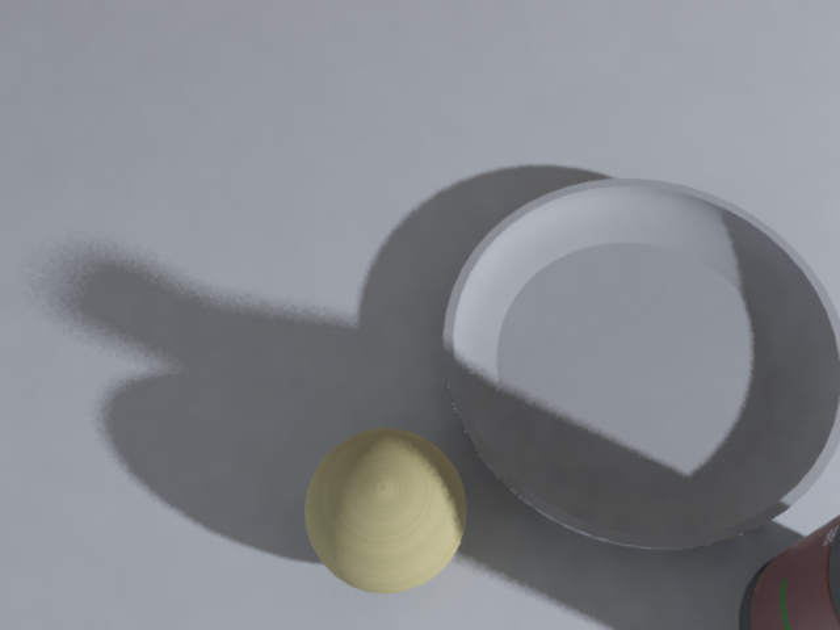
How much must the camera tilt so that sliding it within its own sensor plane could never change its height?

~26 degrees

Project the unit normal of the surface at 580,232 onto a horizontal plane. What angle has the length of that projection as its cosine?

~67 degrees

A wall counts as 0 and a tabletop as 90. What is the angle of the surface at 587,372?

~90 degrees

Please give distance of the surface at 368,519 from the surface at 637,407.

~12.7 centimetres

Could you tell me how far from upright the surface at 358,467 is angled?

~68 degrees

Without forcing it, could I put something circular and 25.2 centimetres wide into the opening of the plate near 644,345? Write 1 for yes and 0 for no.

0

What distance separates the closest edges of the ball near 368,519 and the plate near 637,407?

~1.4 centimetres

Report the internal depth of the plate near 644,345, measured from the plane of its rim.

~1.7 centimetres

